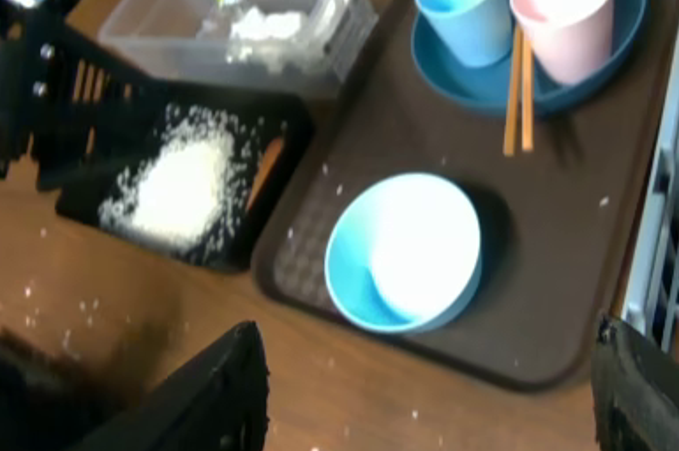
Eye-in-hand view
How far does the dark blue dish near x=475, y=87 sit from the gripper fingertips? 441 mm
I need the approach-axis distance from the fingertips to the brown serving tray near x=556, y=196. 314 mm
left or right for the brown serving tray right
